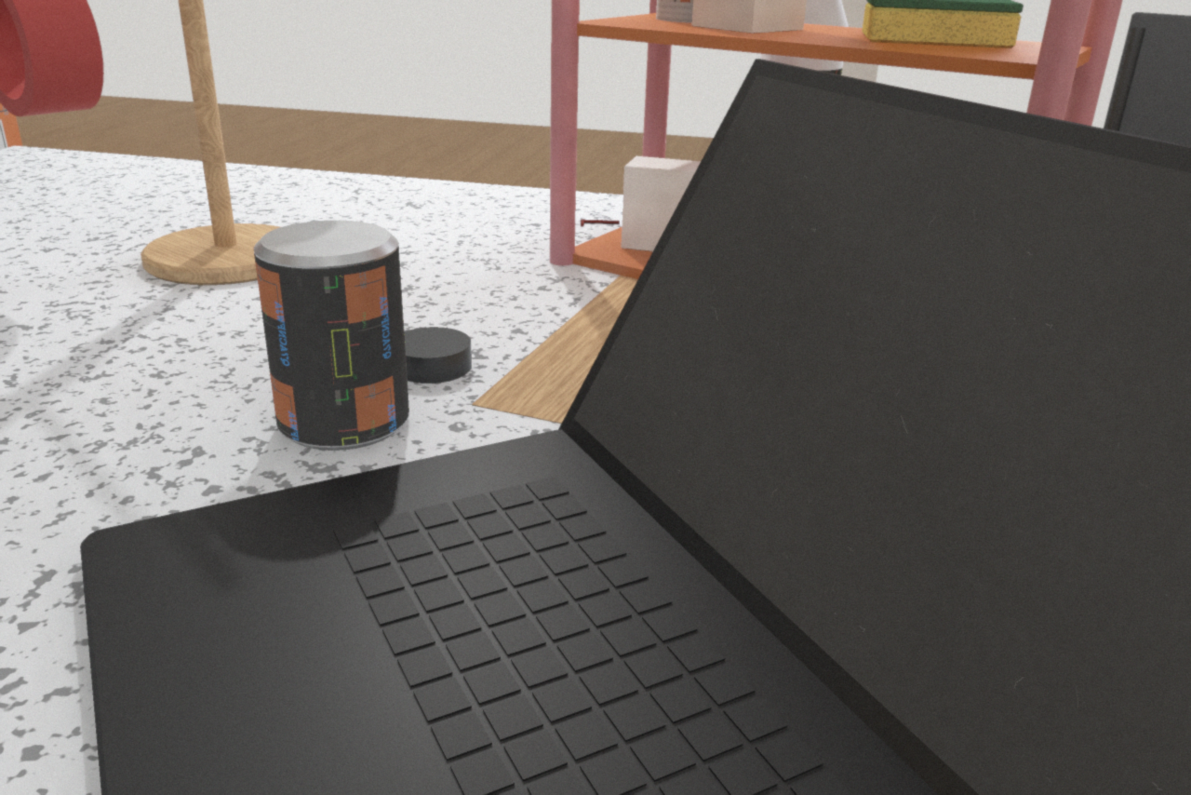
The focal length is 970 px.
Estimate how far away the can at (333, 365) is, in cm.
52.8
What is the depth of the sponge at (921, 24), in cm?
64.0
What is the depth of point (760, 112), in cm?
48.0
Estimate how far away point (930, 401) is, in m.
0.357
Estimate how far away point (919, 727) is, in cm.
32.3
